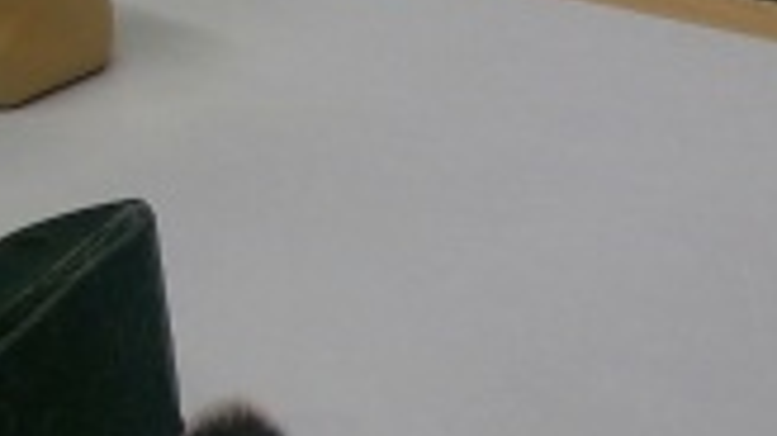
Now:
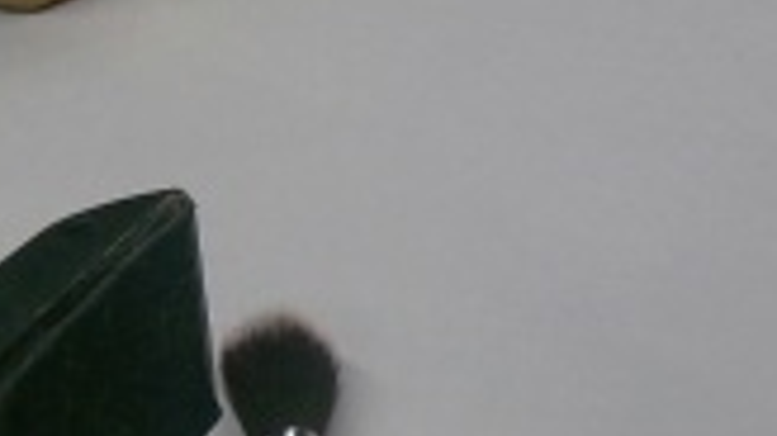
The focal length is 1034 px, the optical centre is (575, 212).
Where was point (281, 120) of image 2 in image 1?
[245, 212]
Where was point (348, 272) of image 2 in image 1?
[304, 359]
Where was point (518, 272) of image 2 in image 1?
[468, 356]
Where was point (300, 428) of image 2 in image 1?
out of view
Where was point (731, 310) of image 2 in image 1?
[670, 389]
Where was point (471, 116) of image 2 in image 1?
[427, 205]
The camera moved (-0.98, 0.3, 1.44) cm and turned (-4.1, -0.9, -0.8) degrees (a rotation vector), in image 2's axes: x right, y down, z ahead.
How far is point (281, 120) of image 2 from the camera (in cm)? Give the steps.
Same point in image 1: (245, 212)
Lens distortion: small
Without the rotation = (245, 212) rotated by (4.1, 0.9, 0.8) degrees = (262, 134)
Parallax in x = 262 − 281 = -19 px
Pixels from centre = 262 − 575 = -313 px
Depth = (focal length × move right − pixels from centre × move ahead) / parallax = (1034 × (-0.98) − (-313) × 1.44) / (-19) = (-1013.32 − (-450.72)) / (-19) = -562.6 / (-19) = 29.6 cm
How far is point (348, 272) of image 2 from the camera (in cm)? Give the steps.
Same point in image 1: (304, 359)
Lens distortion: small
Without the rotation = (304, 359) rotated by (4.1, 0.9, 0.8) degrees = (322, 280)
Parallax in x = 322 − 348 = -26 px
Pixels from centre = 322 − 575 = -253 px
Depth = (focal length × move right − pixels from centre × move ahead) / parallax = (1034 × (-0.98) − (-253) × 1.44) / (-26) = (-1013.32 − (-364.32)) / (-26) = -649 / (-26) = 25.0 cm
